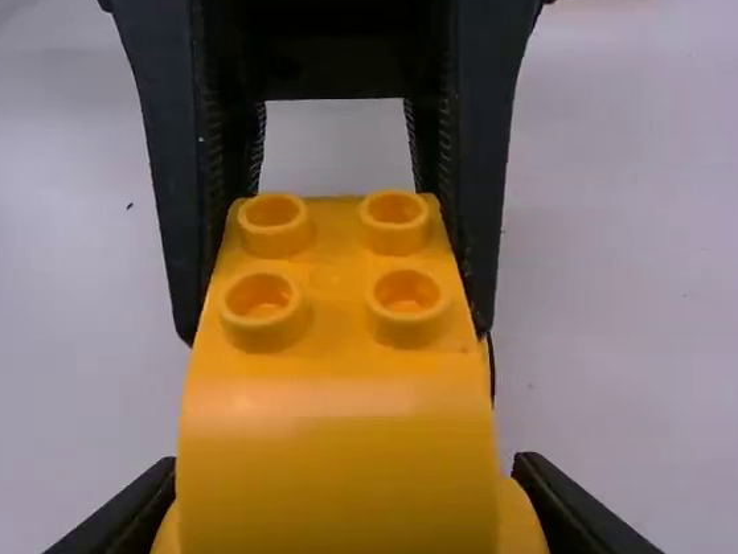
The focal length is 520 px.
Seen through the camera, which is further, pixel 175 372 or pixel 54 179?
pixel 54 179

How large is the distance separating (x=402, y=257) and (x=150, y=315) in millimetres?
104

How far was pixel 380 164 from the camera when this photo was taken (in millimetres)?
204

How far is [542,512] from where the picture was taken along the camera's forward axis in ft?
0.255

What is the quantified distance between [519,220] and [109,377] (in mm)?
134

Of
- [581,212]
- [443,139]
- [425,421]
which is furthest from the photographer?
[581,212]

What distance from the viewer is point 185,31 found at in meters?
0.071

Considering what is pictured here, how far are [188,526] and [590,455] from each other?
0.092m

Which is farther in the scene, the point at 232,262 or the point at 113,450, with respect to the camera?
the point at 113,450

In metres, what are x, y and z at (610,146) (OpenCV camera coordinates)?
(0.095, -0.052, 0.208)

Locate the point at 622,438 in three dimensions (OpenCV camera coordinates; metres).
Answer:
(0.057, 0.036, 0.116)

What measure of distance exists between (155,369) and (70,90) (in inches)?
8.28

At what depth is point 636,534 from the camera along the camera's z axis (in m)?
0.064

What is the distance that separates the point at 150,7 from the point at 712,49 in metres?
0.302

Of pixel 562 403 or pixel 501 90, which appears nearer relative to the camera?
pixel 501 90

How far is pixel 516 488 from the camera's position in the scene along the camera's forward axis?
0.076 m

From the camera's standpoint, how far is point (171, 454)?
0.116 metres

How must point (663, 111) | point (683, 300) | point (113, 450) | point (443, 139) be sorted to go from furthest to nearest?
point (663, 111)
point (683, 300)
point (113, 450)
point (443, 139)

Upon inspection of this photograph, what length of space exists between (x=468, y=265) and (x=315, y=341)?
2.5cm

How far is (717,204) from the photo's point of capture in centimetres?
17.8

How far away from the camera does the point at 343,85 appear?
131 millimetres

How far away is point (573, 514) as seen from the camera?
69mm

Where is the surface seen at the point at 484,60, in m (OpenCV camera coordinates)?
(0.016, -0.030, 0.074)
